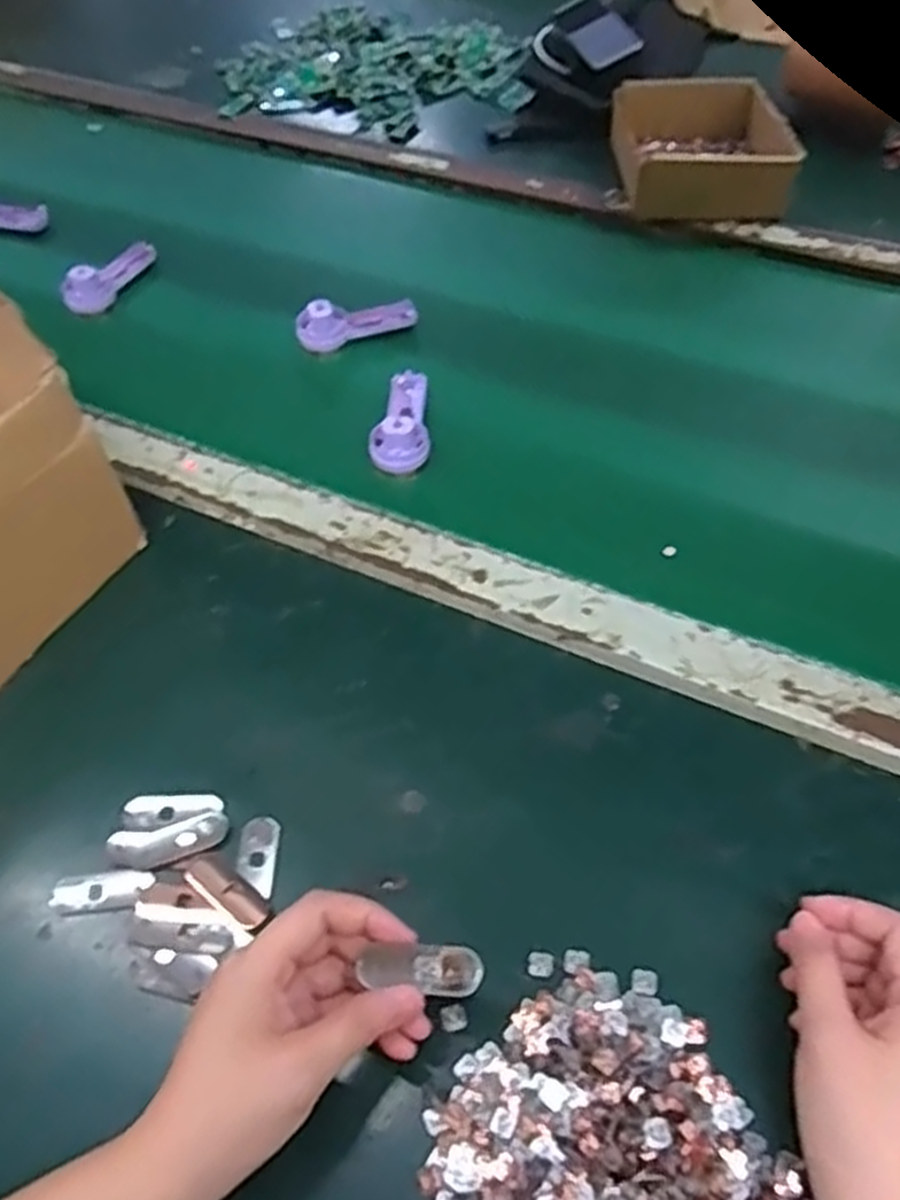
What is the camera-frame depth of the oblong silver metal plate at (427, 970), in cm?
37.3
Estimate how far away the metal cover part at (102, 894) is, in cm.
45.0
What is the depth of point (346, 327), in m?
0.70
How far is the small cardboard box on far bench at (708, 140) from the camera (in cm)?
81.3
